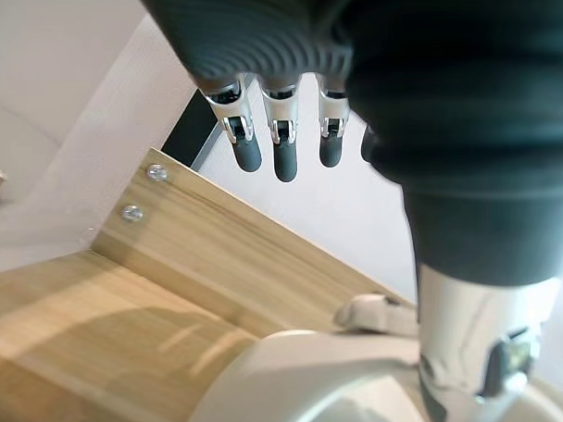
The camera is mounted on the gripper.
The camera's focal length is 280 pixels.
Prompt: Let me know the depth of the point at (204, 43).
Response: The image puts the point at (204, 43) at a depth of 2.7 inches.

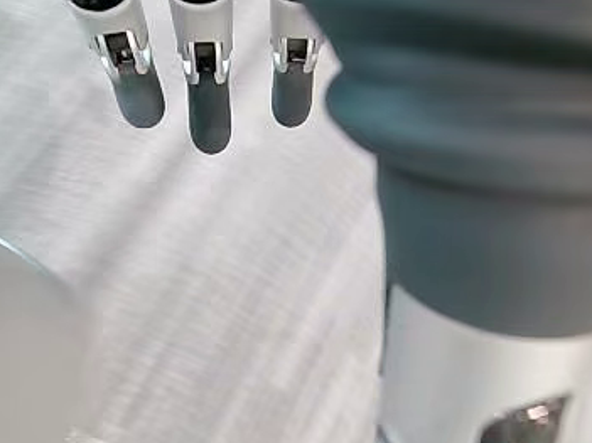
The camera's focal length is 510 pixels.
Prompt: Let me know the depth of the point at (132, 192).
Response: The image puts the point at (132, 192) at a depth of 22.3 inches.

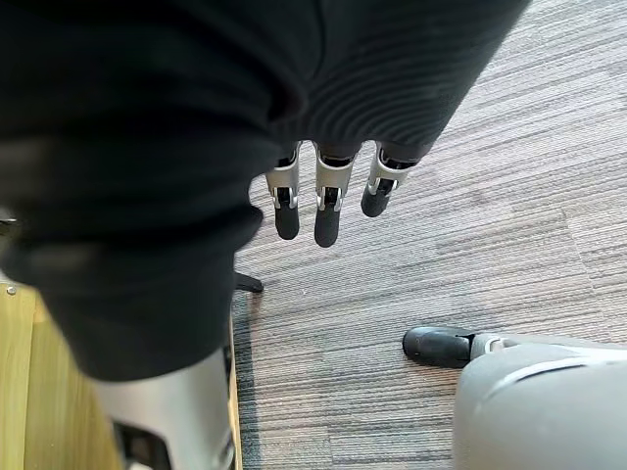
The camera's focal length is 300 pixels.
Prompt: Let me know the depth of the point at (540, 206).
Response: The image puts the point at (540, 206) at a depth of 20.1 inches.

